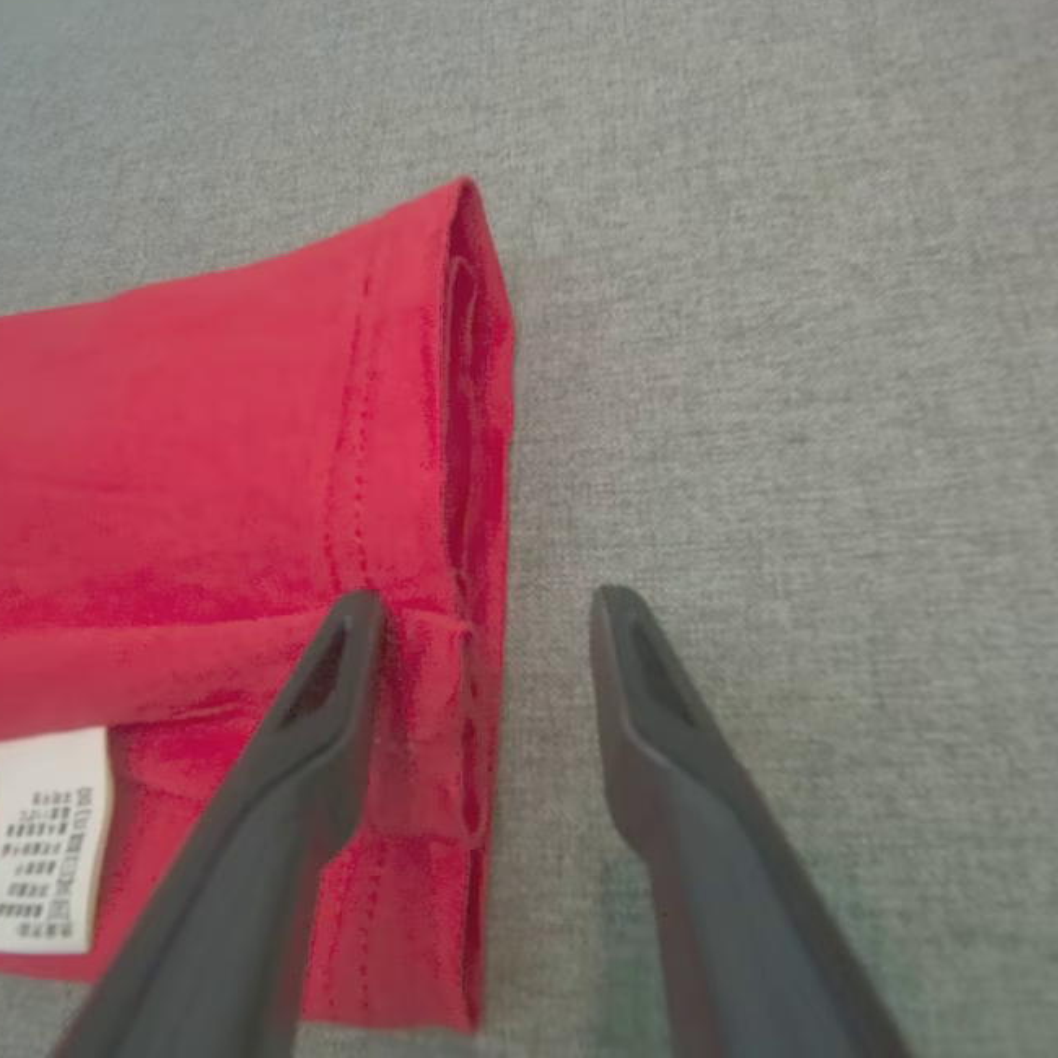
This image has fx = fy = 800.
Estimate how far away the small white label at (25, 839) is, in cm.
11.8
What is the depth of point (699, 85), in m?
0.152
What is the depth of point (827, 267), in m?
0.127
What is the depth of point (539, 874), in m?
0.105
